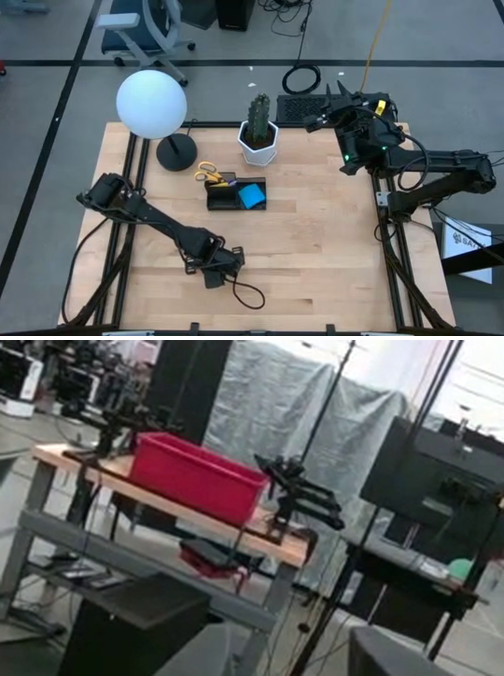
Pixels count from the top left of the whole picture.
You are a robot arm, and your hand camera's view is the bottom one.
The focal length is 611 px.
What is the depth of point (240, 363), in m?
4.714
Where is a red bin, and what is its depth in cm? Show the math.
Location: (195, 476)
Opposite edges: (135, 452), (255, 503)
Size in the image = sqrt((255 - 135)**2 + (503 - 452)**2) = 130 px
Real size ~ 54.7 cm
Distance = focal length * real size / size in the image = 611 * 54.7 / 130 = 257.1 cm
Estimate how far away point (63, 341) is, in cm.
541.7
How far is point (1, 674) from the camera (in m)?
2.414
